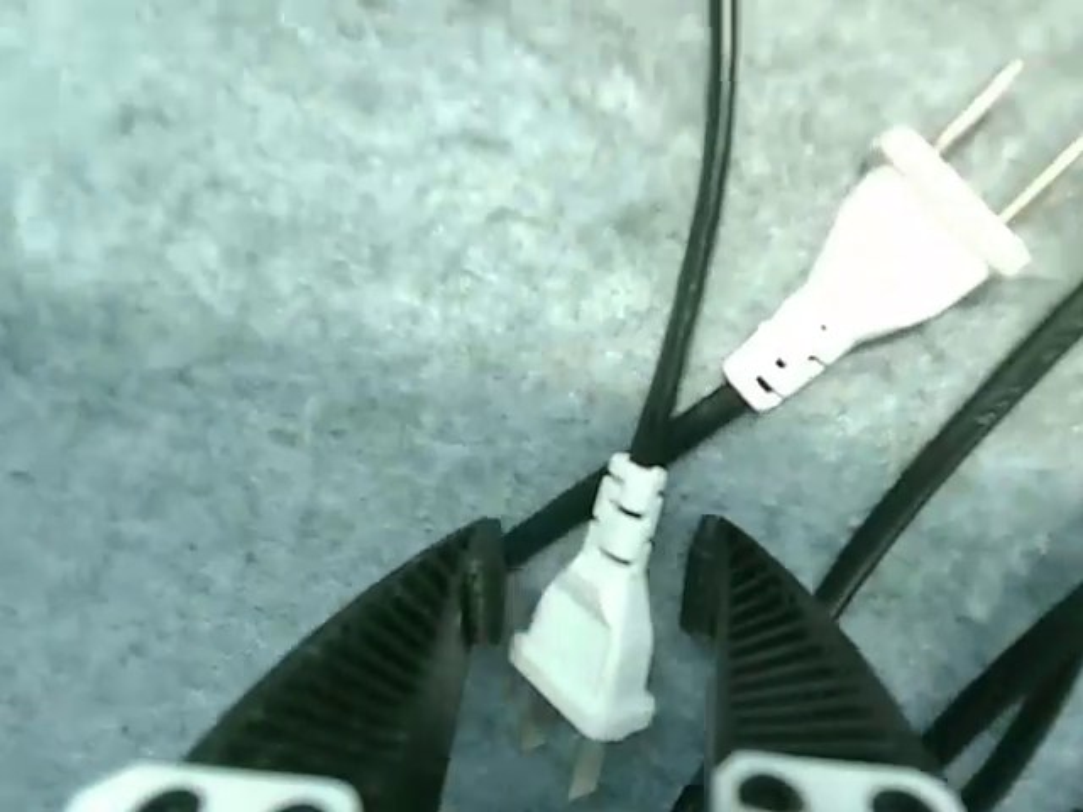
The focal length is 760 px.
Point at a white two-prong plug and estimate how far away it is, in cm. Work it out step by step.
Pixel: (584, 650)
Opposite edges: (532, 621), (652, 627)
Size in the image = √((652 − 532)² + (627 − 621)²) = 120 px
Physical size ≈ 1.8 cm
Distance from the camera = focal length × physical size ÷ size in the image = 760 × 1.8 ÷ 120 = 11.4 cm
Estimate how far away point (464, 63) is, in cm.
10.4
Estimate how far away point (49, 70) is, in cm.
10.9
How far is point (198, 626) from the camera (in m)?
0.13
